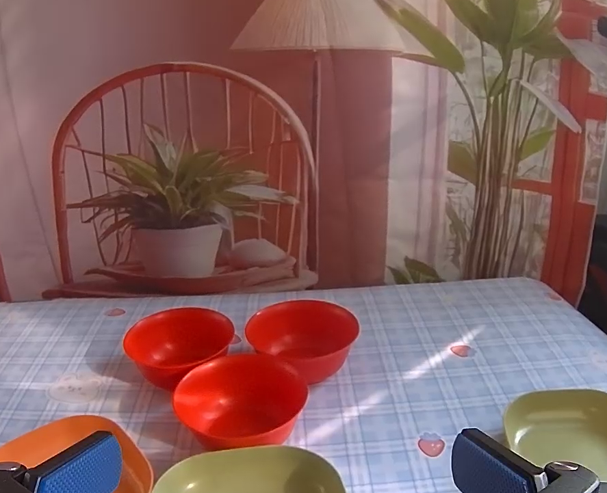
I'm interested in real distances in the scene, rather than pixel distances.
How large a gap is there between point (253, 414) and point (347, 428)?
0.294 feet

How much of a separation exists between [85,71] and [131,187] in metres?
0.19

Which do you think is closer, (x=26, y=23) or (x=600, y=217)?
(x=26, y=23)

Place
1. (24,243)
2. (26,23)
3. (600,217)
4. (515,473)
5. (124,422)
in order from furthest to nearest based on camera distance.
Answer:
1. (600,217)
2. (24,243)
3. (26,23)
4. (124,422)
5. (515,473)

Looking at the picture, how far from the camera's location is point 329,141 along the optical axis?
0.75 metres

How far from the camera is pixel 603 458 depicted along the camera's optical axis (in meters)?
0.38

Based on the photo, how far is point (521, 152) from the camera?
2.510ft

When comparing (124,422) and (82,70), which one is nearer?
(124,422)

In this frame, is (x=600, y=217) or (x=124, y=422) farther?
(x=600, y=217)

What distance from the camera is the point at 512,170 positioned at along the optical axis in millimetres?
776

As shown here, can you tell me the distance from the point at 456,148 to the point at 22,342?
0.69 meters

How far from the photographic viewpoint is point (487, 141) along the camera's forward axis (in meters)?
0.76

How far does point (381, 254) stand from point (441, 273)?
0.365 ft

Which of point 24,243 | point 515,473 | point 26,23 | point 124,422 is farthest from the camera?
point 24,243

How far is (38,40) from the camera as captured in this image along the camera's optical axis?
2.125ft

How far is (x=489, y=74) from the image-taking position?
28.25 inches

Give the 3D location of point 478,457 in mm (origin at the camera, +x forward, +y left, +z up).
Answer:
(114, -44, -51)

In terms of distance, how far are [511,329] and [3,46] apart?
2.699 ft

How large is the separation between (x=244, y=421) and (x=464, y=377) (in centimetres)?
23.6

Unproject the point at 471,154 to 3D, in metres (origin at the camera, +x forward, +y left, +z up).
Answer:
(0.767, -0.262, 0.149)

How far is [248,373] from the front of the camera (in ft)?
1.54

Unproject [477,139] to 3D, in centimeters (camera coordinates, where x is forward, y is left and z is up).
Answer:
(75.8, -27.0, 17.2)

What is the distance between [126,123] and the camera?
70.9cm
